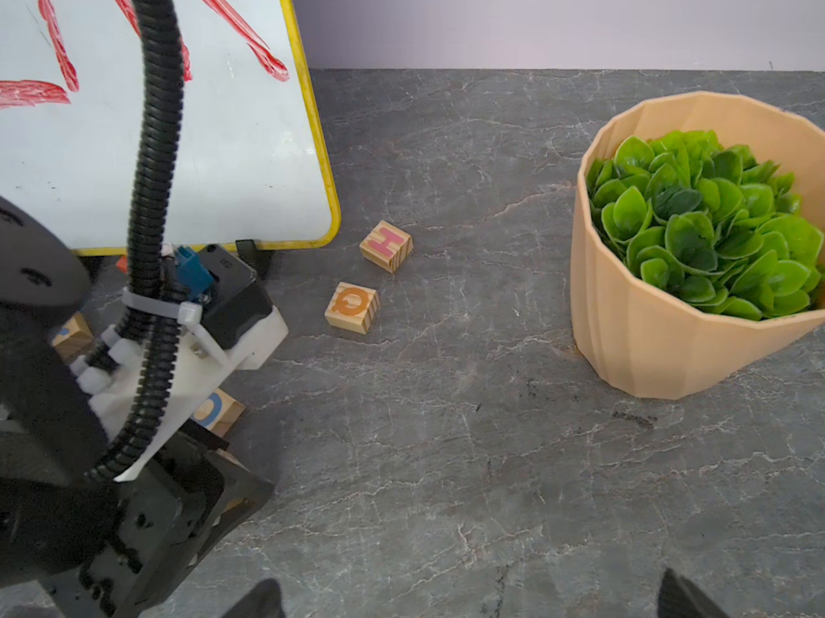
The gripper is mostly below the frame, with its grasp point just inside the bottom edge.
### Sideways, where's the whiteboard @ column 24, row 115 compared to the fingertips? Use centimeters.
30 centimeters left.

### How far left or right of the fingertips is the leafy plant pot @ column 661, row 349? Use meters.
0.09 meters right.

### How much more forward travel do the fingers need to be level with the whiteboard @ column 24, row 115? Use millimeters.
259 millimeters.

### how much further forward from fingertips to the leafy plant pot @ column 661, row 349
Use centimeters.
13 centimeters.

